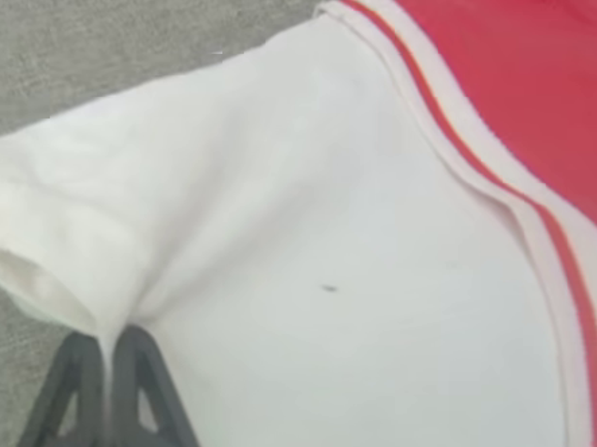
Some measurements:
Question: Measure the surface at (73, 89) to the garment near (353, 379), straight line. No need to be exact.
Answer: 11 cm

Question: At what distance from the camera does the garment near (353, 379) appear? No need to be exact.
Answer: 14 cm

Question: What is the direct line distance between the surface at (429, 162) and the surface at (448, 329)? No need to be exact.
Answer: 4 cm

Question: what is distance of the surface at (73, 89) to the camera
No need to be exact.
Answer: 18 cm

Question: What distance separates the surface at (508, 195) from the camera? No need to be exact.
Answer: 18 cm

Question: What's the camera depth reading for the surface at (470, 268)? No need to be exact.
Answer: 16 cm

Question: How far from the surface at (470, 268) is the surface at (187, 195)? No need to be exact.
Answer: 7 cm

